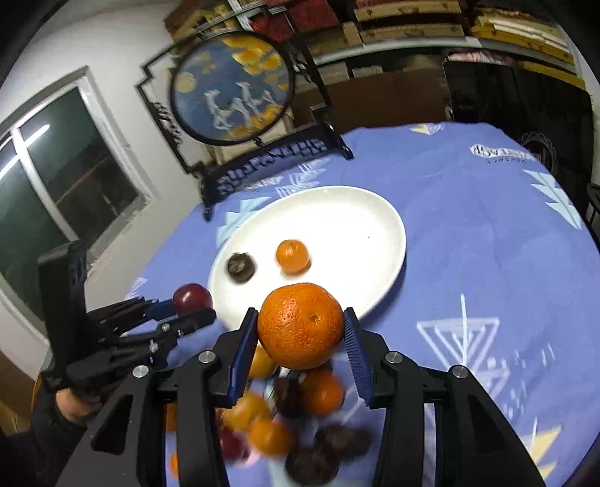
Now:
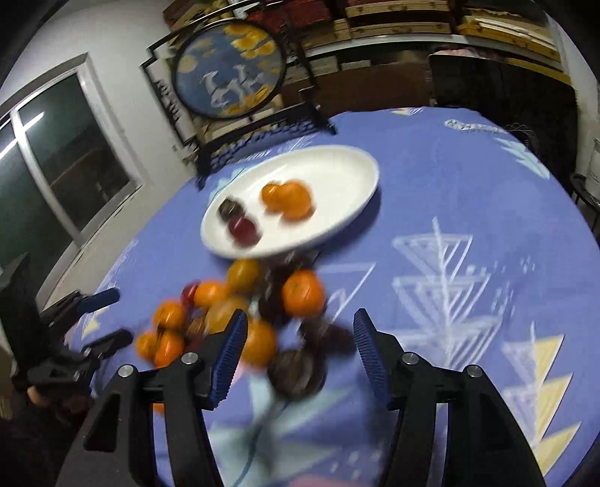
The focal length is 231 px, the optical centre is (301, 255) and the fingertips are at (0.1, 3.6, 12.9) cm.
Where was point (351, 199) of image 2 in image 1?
[375, 273]
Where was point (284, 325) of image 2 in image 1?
[300, 428]
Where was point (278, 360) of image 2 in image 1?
[296, 456]
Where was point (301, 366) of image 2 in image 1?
[318, 465]
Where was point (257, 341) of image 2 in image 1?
[275, 436]
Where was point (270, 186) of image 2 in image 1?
[285, 247]
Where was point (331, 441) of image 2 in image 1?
out of view
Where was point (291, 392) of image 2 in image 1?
[308, 481]
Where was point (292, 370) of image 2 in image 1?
[309, 467]
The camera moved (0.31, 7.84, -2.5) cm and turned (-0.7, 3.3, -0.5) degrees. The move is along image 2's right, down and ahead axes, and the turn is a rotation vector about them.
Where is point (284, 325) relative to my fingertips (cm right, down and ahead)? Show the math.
Same point in image 1: (300, 428)
Lens distortion: too large to triangulate
Depth by eye ≈ 19.6 cm
Right of the camera ≈ -1.6 cm
Down from the camera ≈ 6.2 cm
From the fingertips = (right, down, depth) − fingertips = (-1.6, 6.2, 19.6) − (0.1, 3.6, 12.9) = (-1.7, 2.6, 6.7) cm
Between the fingers? no
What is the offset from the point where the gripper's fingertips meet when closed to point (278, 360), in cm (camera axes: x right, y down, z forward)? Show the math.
Same point in image 1: (296, 456)
Lens distortion: too large to triangulate
Depth by eye ≈ 15.2 cm
Right of the camera ≈ -1.6 cm
Down from the camera ≈ 7.5 cm
From the fingertips = (right, down, depth) − fingertips = (-1.6, 7.5, 15.2) − (0.1, 3.6, 12.9) = (-1.7, 3.9, 2.3) cm
Between the fingers? no
